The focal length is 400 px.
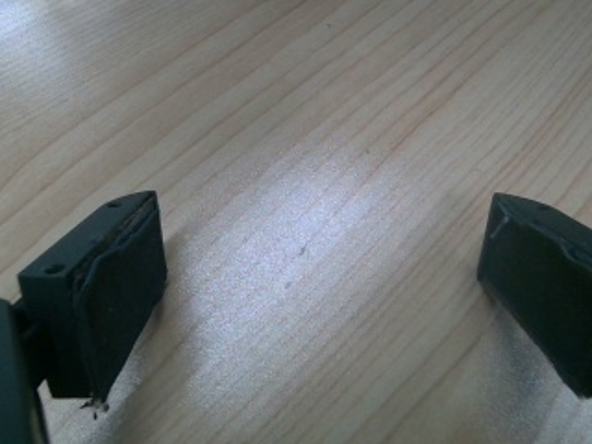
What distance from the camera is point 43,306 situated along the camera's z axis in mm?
62

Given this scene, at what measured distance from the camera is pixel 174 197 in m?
0.112

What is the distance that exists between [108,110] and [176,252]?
54 mm

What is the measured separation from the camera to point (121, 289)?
0.241 feet

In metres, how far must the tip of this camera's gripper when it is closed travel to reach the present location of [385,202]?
0.017

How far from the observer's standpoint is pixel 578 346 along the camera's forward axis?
0.225 ft

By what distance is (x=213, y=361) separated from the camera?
0.094 metres

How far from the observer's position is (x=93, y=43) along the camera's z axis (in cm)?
13.5

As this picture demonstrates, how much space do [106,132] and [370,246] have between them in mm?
85

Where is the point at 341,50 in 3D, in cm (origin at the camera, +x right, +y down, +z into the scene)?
(1.5, -5.8, 13.6)

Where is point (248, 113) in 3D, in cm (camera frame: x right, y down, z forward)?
(-1.5, -3.4, 12.4)

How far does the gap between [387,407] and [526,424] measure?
31 mm

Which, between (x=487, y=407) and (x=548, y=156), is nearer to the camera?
(x=487, y=407)

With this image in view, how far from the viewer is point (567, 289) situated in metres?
0.070

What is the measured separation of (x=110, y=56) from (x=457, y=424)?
14.7 centimetres

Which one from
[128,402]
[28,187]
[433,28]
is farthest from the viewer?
[433,28]

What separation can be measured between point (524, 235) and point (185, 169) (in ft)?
0.286

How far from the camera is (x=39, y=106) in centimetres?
12.4

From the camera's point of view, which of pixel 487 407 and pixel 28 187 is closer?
pixel 487 407

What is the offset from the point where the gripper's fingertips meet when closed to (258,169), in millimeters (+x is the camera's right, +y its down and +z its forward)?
(-21, -17, 5)

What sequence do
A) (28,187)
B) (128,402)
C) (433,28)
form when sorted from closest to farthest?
(128,402) → (28,187) → (433,28)

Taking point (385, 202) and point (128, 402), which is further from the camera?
point (385, 202)

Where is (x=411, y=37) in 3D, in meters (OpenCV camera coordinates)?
(0.040, -0.064, 0.139)

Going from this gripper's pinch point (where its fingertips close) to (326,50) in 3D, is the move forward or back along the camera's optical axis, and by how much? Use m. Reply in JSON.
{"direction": "forward", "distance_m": 0.024}

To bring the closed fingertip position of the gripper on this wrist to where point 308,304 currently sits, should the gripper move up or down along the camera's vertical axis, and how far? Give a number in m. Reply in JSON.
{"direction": "down", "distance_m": 0.019}

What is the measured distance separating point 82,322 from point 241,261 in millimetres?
46

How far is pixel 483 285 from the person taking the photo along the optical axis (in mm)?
103
